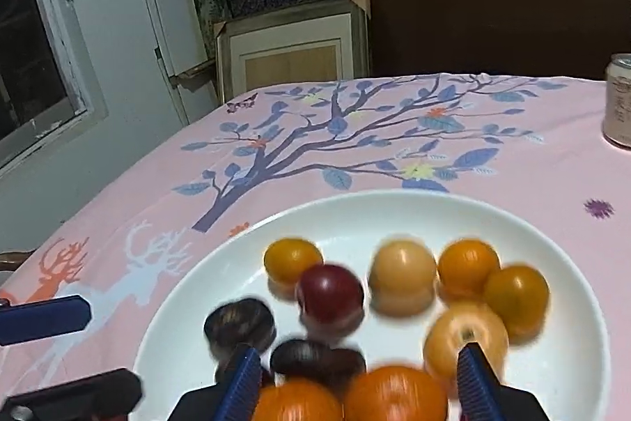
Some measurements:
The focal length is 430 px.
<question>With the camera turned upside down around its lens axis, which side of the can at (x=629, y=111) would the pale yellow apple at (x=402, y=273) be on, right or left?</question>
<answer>right</answer>
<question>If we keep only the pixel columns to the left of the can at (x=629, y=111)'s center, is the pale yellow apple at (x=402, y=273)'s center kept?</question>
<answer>yes</answer>
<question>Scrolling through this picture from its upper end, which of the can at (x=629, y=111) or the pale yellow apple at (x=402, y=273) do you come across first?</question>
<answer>the can</answer>
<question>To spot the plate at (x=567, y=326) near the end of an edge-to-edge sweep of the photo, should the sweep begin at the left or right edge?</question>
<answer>left</answer>
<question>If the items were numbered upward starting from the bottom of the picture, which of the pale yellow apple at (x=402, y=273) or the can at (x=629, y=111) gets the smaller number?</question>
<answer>the pale yellow apple</answer>
